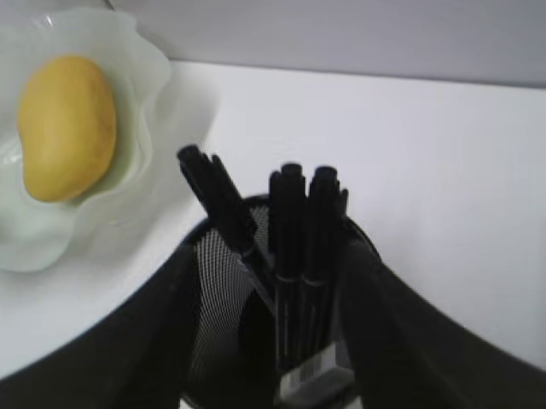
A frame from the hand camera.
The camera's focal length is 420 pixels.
Measured sideways from the fingers, the position of the mango at <66, 127> is 132 mm left.
The forward offset of the mango at <66, 127> from the gripper's fingertips along the approach axis is 175 mm.
